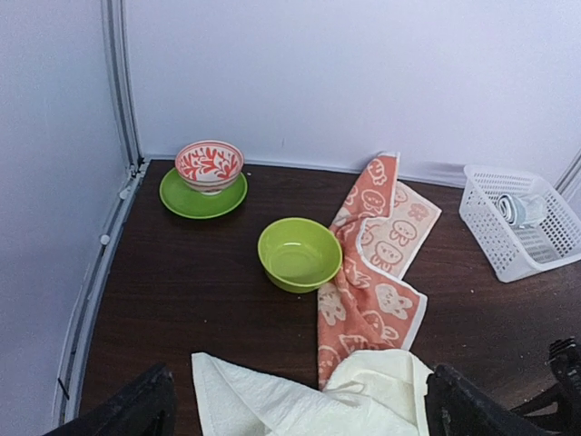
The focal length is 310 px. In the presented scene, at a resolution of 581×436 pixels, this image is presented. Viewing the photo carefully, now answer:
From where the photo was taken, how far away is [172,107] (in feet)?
1.685

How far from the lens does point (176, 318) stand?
35.9 centimetres

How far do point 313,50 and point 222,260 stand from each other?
37.4 cm

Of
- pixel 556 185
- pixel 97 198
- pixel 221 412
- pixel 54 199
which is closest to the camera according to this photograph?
pixel 221 412

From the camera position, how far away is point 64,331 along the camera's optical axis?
1.081 feet

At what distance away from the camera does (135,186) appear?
51.4 centimetres

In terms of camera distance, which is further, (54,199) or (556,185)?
(556,185)

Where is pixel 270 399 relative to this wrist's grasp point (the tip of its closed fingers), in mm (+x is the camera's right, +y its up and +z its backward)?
(-30, -130, -195)

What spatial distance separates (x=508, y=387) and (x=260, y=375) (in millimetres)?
380

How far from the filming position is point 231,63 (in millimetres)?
465

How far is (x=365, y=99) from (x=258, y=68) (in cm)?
20.6

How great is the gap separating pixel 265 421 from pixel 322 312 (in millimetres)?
165

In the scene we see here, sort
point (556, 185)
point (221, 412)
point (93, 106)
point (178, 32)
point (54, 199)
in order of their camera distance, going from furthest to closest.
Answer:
1. point (556, 185)
2. point (178, 32)
3. point (93, 106)
4. point (54, 199)
5. point (221, 412)

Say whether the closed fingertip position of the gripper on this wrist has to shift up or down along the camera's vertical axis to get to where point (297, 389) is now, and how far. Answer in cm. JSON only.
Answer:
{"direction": "down", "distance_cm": 12.2}

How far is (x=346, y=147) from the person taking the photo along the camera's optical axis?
610mm

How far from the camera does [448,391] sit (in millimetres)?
76

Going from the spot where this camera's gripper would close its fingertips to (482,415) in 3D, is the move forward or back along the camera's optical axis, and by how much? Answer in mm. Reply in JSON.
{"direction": "back", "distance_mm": 35}

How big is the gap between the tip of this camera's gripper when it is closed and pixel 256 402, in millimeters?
237

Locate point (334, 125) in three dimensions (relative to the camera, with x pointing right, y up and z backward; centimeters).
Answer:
(7.1, 19.7, -57.2)

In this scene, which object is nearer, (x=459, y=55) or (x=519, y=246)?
(x=519, y=246)

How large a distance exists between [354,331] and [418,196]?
0.356 meters

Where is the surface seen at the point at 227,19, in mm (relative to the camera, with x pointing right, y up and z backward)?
(-114, 335, -408)

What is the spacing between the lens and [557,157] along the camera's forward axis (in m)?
0.645

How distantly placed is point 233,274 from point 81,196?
0.884 feet

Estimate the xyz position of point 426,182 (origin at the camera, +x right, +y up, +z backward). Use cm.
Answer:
(29.7, 10.4, -66.1)

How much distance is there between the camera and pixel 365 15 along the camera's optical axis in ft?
1.364

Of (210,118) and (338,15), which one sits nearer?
(338,15)
